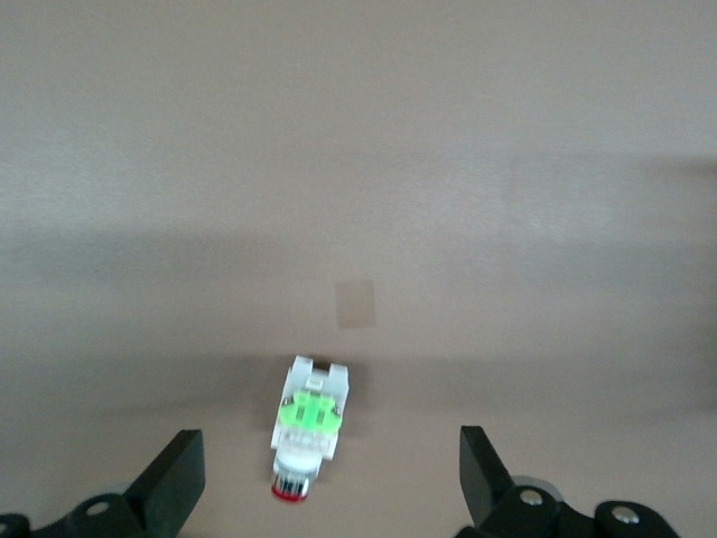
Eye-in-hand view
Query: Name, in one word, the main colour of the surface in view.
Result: Beige
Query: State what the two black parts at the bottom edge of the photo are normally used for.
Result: They are gripper fingers, used for grasping and holding objects.
Query: How far must the arm move sideways so the gripper is aligned with the spot at (308, 426)? Measure in millimeters. Just the number. Use signs: + is right.
Result: -21
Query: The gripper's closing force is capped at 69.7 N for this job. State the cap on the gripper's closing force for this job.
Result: 69.7 N
Query: How far ahead of the fingertips, along the gripper's axis, is the spot at (308, 426)? Measure in millimeters. Just the number.
Result: 83
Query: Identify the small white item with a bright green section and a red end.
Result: It is a small device with a white plastic body, which looks like an electrical or pneumatic component.
